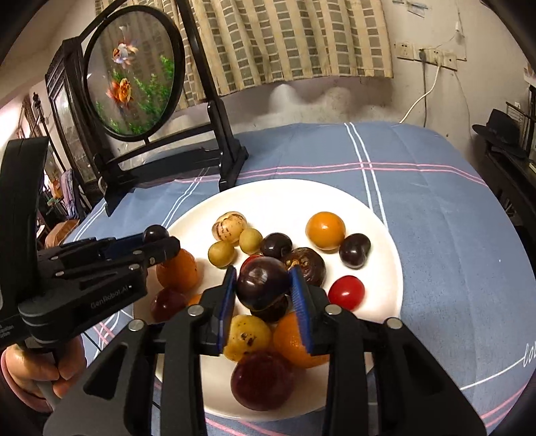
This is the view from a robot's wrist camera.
### Poking the tomato at (347, 292) so it drifts toward the large dark purple fruit at (263, 279): left or right side, as the camera sees it? Format: JSON
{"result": "right"}

### To shift the view from the tomato at (347, 292) toward the large dark purple fruit at (263, 279), should the camera pan right or left? Format: JSON
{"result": "left"}

